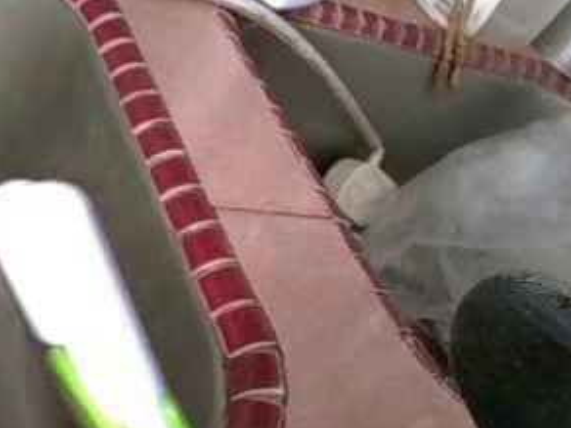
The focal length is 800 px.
Please estimate how far the spot at pixel column 313, row 282 lies from the spot at pixel column 368, row 317. Measure in mm. Digits only. 25
The spot at pixel column 325, row 129 or the spot at pixel column 368, row 317, which one's closer? spot at pixel column 368, row 317
What's the range from the camera to the spot at pixel column 536, row 389, in mm? Digits only. 88
Is the separation between the spot at pixel column 497, row 178 and the camera under 310 millimeters? no
Distance, the spot at pixel column 497, row 178 to the spot at pixel column 325, row 129, in mm? Digits only. 135
Depth of the spot at pixel column 313, row 282 from the viewer, in mm? Digits only. 314
I need to know which is nearer the camera, the spot at pixel column 167, row 262 or the spot at pixel column 47, row 36. spot at pixel column 167, row 262
